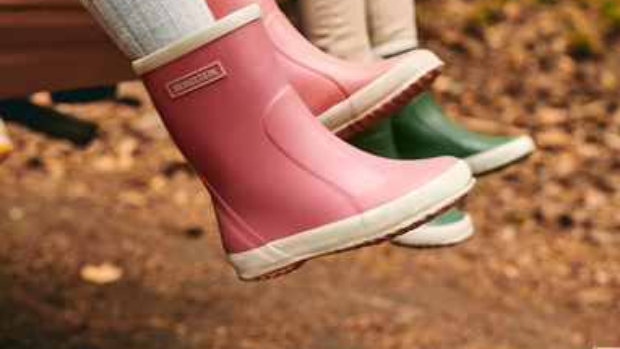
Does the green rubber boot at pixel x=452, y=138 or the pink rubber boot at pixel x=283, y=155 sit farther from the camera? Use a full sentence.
From the camera's viewpoint, the farther of the green rubber boot at pixel x=452, y=138 and the pink rubber boot at pixel x=283, y=155 is the green rubber boot.
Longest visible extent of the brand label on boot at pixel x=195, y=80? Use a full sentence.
A ruler laid along the brand label on boot at pixel x=195, y=80 would read about 44 millimeters.
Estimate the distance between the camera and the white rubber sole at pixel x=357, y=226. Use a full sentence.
The white rubber sole at pixel x=357, y=226 has a depth from the camera of 670 millimeters.
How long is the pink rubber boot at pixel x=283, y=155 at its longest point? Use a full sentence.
The object referred to as the pink rubber boot at pixel x=283, y=155 is roughly 227 millimeters long.
